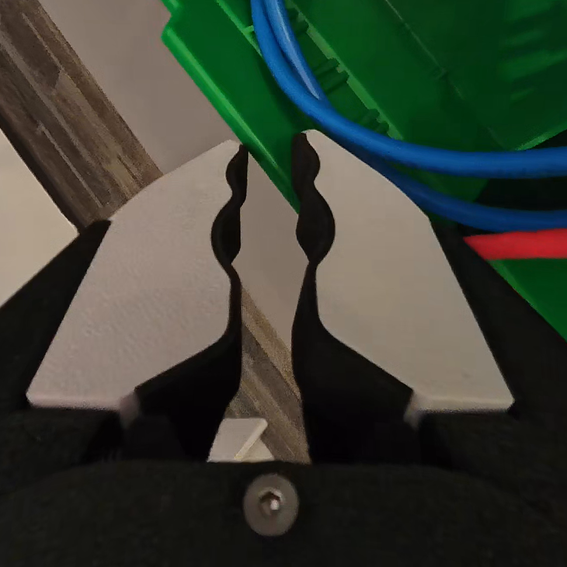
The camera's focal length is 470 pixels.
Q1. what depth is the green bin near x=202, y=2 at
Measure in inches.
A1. Looks like 5 inches.

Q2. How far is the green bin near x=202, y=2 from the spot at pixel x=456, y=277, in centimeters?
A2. approx 11 centimeters

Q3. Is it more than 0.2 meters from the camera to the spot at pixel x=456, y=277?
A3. no

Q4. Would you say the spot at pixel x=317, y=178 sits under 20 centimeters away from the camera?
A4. yes

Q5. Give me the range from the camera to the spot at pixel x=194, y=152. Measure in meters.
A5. It's roughly 0.32 meters from the lens.

